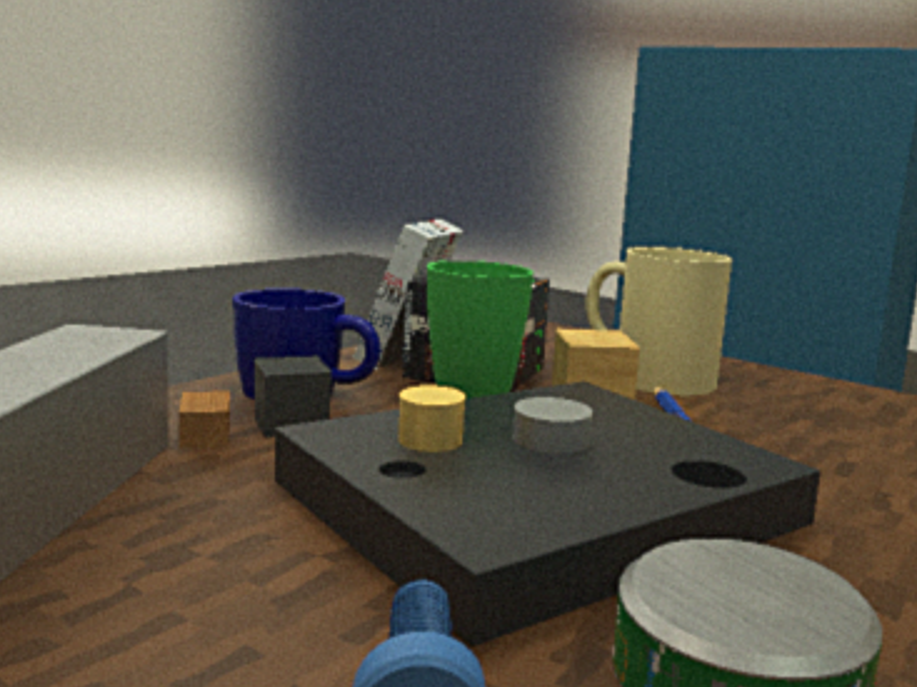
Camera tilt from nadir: 77°
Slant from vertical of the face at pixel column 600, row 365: 0°
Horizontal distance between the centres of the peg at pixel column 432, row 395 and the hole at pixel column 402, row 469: 4 centimetres
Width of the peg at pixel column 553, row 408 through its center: 4 centimetres
